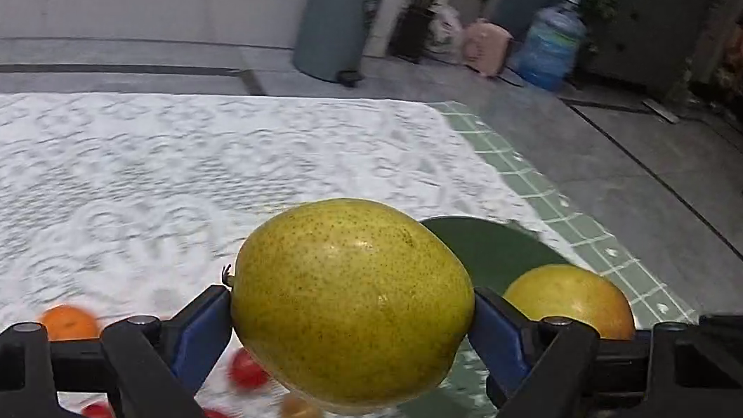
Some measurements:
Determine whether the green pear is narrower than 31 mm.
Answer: No.
